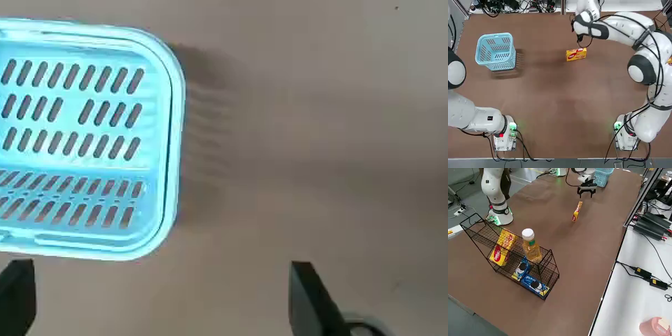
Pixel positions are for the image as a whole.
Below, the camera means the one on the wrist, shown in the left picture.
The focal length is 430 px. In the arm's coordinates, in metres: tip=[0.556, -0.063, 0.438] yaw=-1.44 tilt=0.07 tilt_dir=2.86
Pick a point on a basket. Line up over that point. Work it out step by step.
Basket: at (164, 78)
Spot straight below the gripper: (195, 104)
Gap right in the image ≈ -0.024 m
Gap up in the image ≈ 0.049 m
Image right, in the arm's axes = (cos(yaw), sin(yaw)) = (cos(-1.44), sin(-1.44)) = (0.130, -0.991)
Image up, in the arm's axes = (-sin(yaw), cos(yaw)) = (0.991, 0.130)
Move = gap right × image right + gap up × image up = -0.024 × (0.130, -0.991) + 0.049 × (0.991, 0.130) = (0.045, 0.030) m
Goal = tip + move = (0.556, -0.063) + (0.045, 0.030) = (0.601, -0.033) m
Distance to move = √(0.045² + 0.030²) = 0.054 m
Lined up to begin with (within 0.02 m)? 0.054 ≥ 0.02, so no
